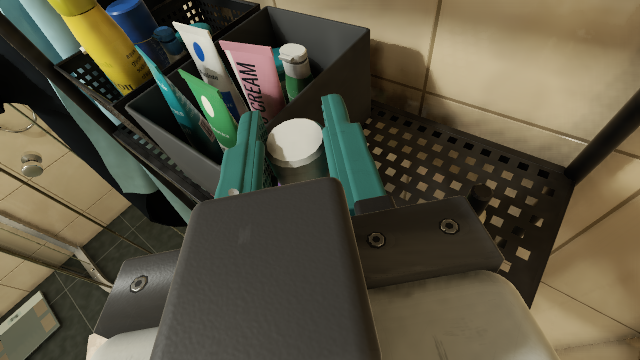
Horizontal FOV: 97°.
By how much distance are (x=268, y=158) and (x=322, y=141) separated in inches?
1.02

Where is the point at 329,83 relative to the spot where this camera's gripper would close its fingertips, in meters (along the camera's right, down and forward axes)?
(0.022, -0.065, 0.124)

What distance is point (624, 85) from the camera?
0.25 metres

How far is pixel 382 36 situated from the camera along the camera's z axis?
35.9 cm

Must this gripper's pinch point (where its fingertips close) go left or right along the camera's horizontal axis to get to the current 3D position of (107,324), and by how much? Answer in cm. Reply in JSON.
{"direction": "left", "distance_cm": 3.6}

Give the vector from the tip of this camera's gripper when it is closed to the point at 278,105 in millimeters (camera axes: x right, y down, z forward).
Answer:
(-26, -40, 112)

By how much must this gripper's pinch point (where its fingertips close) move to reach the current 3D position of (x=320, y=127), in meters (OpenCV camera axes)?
(0.013, 0.005, -0.021)

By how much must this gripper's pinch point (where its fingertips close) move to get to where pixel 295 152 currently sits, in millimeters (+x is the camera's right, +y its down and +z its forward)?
(2, 17, -27)

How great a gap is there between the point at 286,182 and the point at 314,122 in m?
0.03

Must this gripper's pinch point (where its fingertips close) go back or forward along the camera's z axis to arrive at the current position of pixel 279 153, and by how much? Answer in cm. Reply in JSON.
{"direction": "back", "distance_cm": 2.6}

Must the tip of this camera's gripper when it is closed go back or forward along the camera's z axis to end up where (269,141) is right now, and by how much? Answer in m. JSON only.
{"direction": "back", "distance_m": 0.021}

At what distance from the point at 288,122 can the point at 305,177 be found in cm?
2.9

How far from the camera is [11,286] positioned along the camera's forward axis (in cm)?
153.7

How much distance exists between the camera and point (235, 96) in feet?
1.04

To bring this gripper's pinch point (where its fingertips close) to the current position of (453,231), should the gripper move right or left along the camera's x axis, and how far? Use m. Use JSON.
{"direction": "right", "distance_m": 0.045}

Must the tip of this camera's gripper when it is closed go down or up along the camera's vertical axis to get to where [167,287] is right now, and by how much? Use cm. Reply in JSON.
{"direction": "down", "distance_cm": 5.6}

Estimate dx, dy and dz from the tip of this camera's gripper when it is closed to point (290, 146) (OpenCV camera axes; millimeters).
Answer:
(-1, 15, -25)

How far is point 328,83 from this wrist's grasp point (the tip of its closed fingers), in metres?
0.14

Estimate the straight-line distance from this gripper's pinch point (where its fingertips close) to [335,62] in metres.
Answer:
0.15

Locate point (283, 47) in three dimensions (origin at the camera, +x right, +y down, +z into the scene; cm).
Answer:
(-3.6, -13.1, 28.1)
